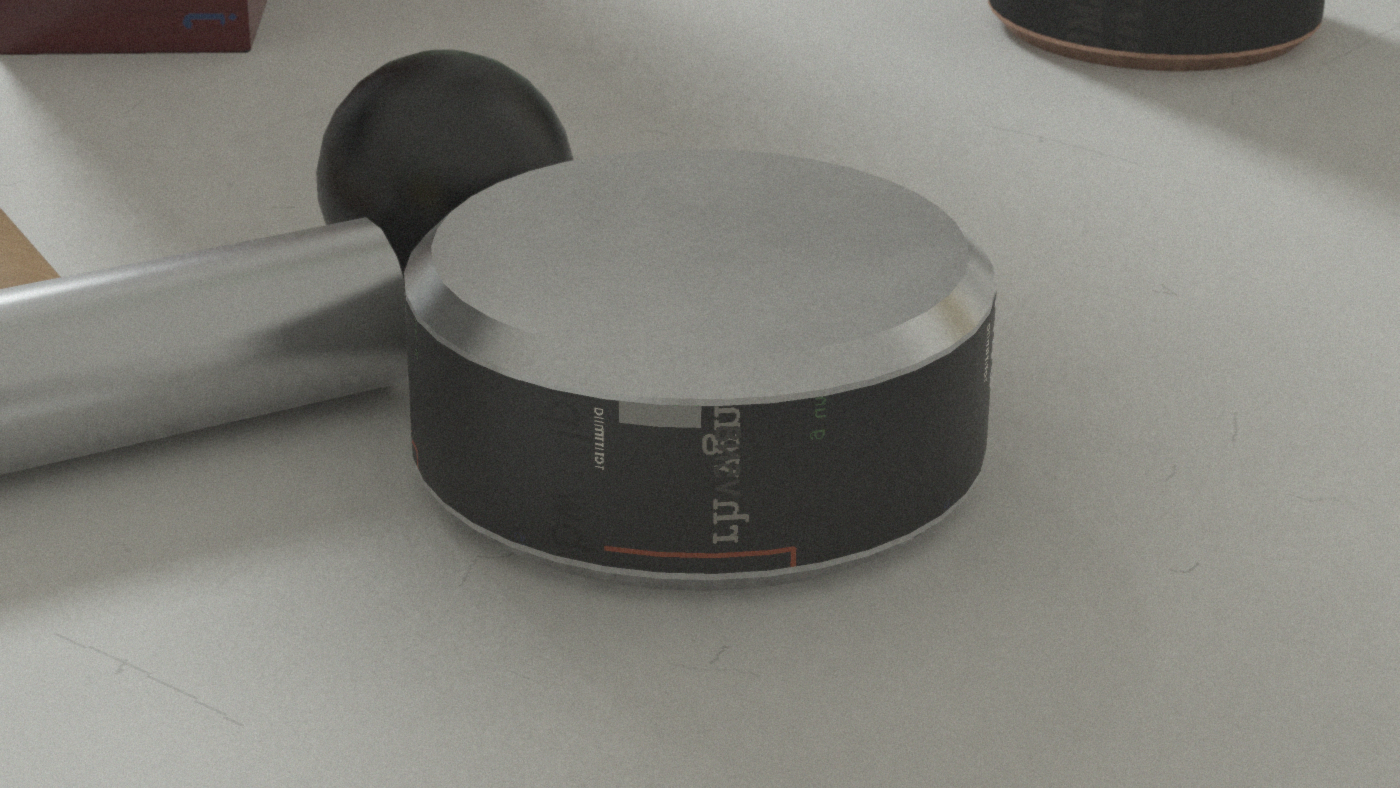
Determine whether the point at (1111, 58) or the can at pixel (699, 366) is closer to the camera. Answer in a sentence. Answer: Between the point at (1111, 58) and the can at pixel (699, 366), the one closer to the camera is the can at pixel (699, 366).
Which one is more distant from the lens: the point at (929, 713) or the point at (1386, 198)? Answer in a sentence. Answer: Depth comparison of the point at (929, 713) and the point at (1386, 198): the farther is the point at (1386, 198).
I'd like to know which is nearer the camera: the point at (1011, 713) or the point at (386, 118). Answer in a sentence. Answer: Of the point at (1011, 713) and the point at (386, 118), nearest the camera position is the point at (1011, 713).
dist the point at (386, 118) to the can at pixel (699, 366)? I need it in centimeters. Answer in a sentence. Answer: The estimated distance from the can at pixel (699, 366) to the point at (386, 118) is 9.9 centimetres.
